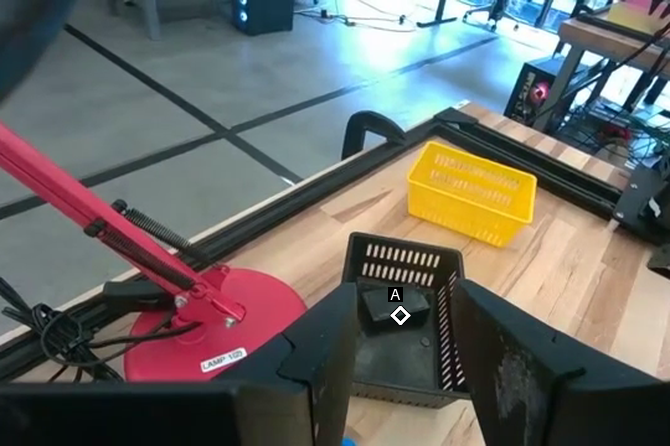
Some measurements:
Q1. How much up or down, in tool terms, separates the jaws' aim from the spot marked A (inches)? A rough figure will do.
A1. 6 in down

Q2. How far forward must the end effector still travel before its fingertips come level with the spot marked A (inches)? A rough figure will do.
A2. 9 in

